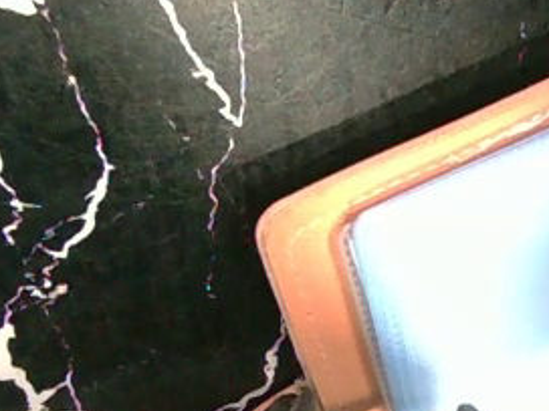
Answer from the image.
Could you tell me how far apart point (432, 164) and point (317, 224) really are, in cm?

roughly 1.9 cm

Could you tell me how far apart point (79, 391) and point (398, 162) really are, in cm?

roughly 6.0 cm

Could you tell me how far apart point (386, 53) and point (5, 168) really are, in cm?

roughly 5.3 cm

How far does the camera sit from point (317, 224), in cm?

12.7 cm.

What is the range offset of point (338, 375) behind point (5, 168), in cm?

Just about 3.0 cm.

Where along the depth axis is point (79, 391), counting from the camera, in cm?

Somewhere near 13.6 cm.

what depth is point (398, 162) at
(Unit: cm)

Somewhere near 12.6 cm.

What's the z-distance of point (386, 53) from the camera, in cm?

It's 12.6 cm away.

